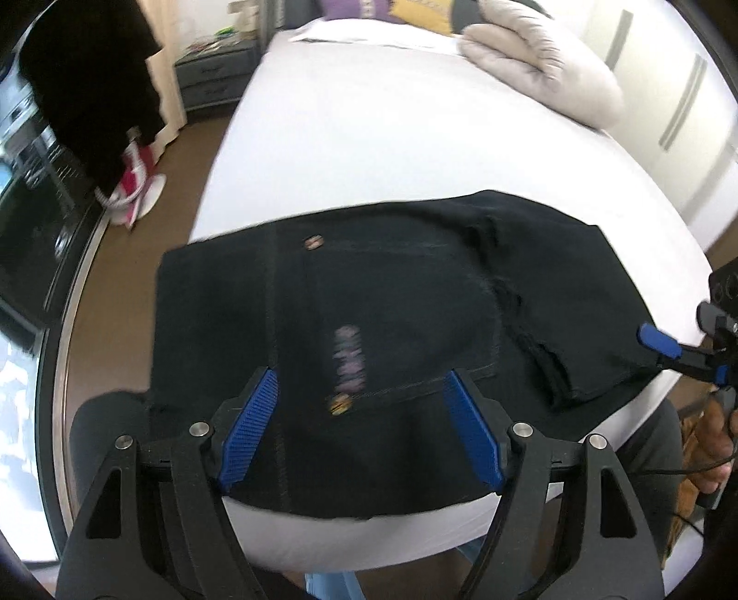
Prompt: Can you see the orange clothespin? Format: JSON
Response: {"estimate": false}

Prompt: Checking: how far is the point at (x=187, y=177) from my camera right now? (Unit: inches) Format: JSON
Response: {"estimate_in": 46.8}

Prompt: Locate the black pants and estimate the distance from the camera (inches). Format: JSON
Response: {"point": [415, 314], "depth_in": 9.4}

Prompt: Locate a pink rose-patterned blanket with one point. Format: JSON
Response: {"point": null}

Prompt: Compute the depth of the white bed at (x=392, y=138) in camera coordinates. (Unit: inches) Format: JSON
Response: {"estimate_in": 16.3}

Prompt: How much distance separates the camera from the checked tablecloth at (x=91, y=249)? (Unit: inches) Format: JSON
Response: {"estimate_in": null}

Prompt: Checking: how far is the grey nightstand from my camera right now? (Unit: inches) Format: JSON
Response: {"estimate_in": 44.4}

Prompt: please estimate depth for the point at (x=432, y=249)
(Unit: inches) Format: JSON
Response: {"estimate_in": 11.0}

